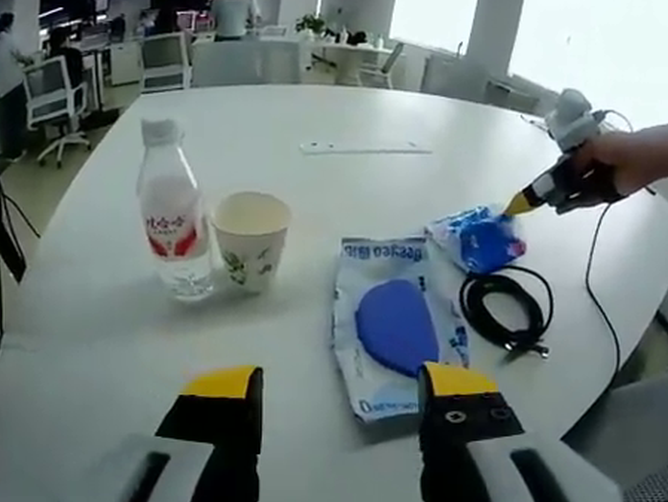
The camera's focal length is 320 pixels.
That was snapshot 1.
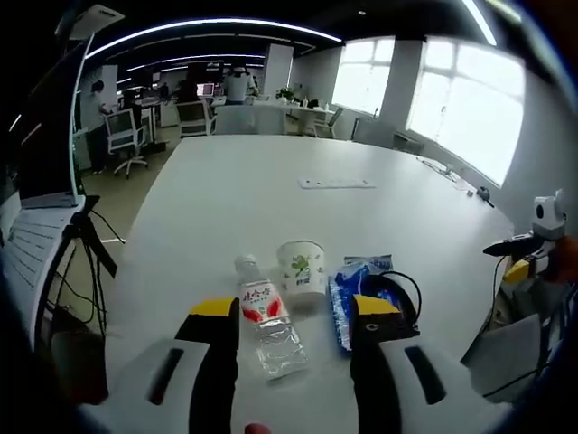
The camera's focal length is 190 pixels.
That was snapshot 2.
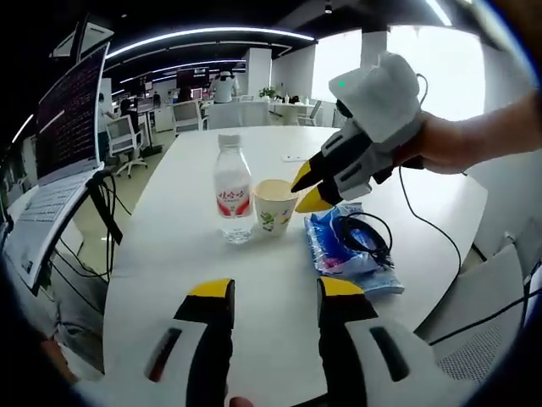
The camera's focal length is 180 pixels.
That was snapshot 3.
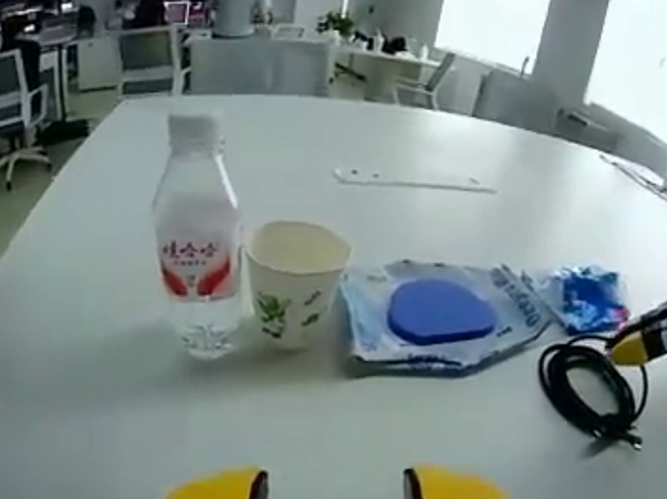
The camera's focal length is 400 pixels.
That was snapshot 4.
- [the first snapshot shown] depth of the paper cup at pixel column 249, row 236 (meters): 0.25
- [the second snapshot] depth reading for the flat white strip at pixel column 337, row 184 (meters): 0.59
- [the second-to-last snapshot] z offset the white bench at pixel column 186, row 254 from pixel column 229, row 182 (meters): 0.04
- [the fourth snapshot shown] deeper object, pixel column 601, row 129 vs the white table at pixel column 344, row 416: pixel column 601, row 129
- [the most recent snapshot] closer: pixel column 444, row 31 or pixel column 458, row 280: pixel column 458, row 280
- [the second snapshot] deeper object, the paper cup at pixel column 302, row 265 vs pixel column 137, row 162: pixel column 137, row 162
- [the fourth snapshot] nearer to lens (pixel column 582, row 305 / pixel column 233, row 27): pixel column 582, row 305
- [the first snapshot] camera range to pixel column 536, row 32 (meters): 1.84
